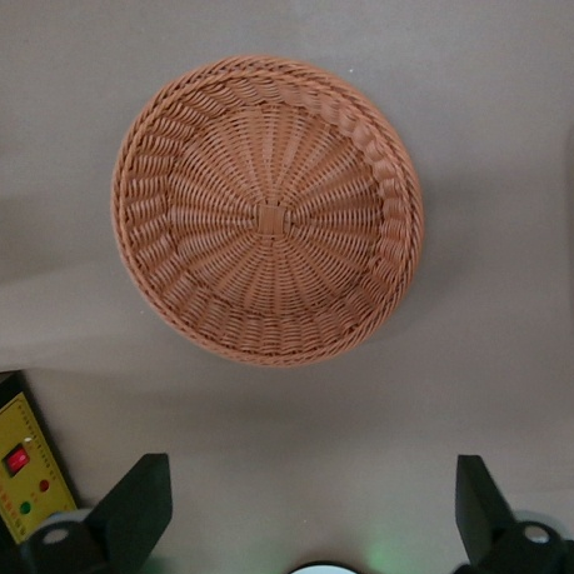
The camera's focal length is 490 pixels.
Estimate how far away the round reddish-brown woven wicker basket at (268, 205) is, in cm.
45.2
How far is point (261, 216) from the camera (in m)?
0.492
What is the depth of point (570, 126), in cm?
46.7
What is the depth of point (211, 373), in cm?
57.9
